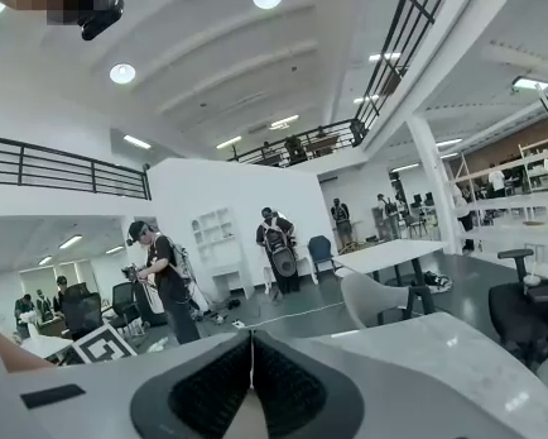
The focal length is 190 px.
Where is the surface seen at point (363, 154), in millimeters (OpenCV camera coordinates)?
(2616, -1905, 5354)

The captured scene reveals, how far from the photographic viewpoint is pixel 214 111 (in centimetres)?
669.9

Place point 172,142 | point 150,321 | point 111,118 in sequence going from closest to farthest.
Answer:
1. point 150,321
2. point 111,118
3. point 172,142

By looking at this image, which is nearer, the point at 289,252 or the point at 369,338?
the point at 369,338

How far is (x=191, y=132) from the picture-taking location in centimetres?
733.0

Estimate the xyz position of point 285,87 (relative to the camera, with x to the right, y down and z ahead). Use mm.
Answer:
(541, -4955, 6585)

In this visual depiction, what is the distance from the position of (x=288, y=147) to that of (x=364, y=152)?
2276mm

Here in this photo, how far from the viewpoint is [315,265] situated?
12.036ft

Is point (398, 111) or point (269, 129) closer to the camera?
point (398, 111)

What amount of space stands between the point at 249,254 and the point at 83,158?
4.303m

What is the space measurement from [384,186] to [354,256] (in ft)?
18.127

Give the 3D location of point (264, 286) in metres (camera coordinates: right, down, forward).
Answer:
(-0.197, 1.508, 4.123)

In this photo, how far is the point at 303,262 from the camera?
3.805 metres

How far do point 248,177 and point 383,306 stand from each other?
3.625m

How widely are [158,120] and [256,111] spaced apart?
3.875 meters

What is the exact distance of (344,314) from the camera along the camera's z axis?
2.088 meters

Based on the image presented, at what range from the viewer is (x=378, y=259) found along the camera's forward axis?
4.166 feet

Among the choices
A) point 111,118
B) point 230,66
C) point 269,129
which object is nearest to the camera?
point 111,118

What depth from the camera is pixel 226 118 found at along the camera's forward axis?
23.878 feet

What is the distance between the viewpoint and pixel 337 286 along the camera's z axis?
9.956 ft

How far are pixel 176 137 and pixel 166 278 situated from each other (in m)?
6.898

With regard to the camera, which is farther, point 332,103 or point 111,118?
point 332,103

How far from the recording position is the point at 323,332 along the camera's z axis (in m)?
1.832
